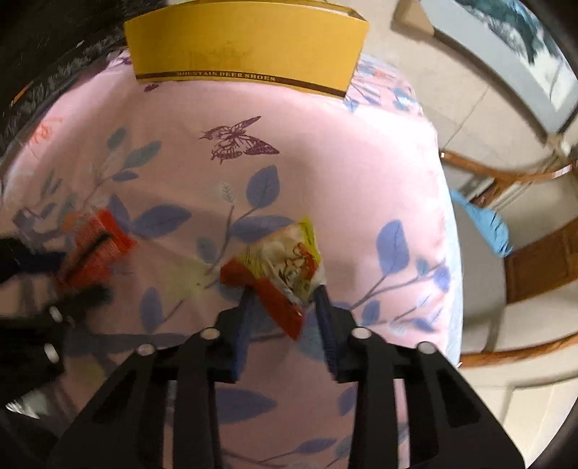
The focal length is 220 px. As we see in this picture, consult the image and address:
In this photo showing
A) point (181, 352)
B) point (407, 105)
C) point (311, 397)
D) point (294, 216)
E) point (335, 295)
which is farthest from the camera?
point (407, 105)

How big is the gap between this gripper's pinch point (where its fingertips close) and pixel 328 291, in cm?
3.3

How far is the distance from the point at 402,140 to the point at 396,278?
0.559 ft

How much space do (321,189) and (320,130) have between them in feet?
0.26

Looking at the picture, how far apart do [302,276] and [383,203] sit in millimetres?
119

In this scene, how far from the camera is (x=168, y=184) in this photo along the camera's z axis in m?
0.17

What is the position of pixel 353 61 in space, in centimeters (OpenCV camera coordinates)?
(7.6, -19.9, 18.6)

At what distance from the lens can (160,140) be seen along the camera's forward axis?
18.5 centimetres

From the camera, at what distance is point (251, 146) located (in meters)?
0.19

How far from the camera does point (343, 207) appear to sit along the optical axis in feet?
0.58

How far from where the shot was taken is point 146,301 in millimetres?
126

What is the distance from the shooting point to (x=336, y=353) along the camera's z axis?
7.2 cm

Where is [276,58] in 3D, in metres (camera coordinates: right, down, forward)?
(-0.012, -0.212, 0.201)

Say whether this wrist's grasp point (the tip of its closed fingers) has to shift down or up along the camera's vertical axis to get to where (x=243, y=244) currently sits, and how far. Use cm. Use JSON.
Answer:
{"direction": "up", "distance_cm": 3.1}

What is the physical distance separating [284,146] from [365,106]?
5.65 inches

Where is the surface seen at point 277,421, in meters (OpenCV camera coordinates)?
(-0.005, 0.117, 0.105)

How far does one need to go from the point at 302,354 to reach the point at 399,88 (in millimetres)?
440

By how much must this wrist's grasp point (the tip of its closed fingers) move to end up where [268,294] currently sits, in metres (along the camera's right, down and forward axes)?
(-0.010, -0.007, -0.017)

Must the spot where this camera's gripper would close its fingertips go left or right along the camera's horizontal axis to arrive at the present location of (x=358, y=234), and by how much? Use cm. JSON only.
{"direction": "right", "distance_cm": 5.5}

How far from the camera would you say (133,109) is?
0.21 m

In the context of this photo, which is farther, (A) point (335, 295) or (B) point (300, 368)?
(A) point (335, 295)

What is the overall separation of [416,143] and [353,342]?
9.84 inches

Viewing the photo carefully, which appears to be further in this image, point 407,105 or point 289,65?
point 407,105

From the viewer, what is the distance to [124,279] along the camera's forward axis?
12.9 centimetres

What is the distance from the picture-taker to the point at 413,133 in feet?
0.73

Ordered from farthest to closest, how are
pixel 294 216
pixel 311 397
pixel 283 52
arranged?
pixel 283 52
pixel 294 216
pixel 311 397

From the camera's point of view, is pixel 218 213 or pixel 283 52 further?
pixel 283 52
